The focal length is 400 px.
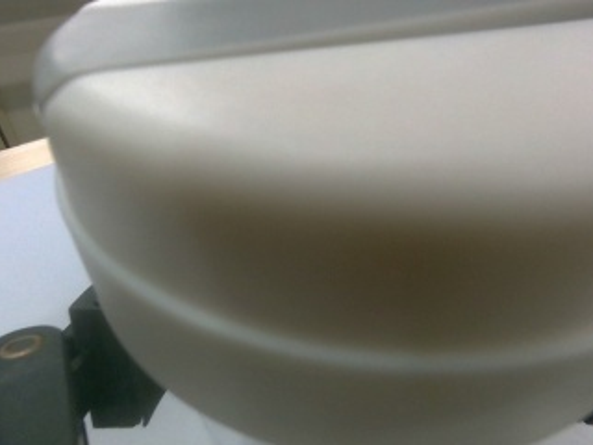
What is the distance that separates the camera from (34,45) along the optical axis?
1.188 meters

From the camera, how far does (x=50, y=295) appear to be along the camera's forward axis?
19.8 centimetres

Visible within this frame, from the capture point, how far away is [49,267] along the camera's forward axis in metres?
0.213

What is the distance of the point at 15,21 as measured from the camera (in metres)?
1.132

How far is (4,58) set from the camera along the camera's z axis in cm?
114.8

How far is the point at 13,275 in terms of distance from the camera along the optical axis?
0.209 m

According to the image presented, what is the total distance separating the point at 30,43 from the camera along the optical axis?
1179 millimetres

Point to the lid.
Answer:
(373, 186)
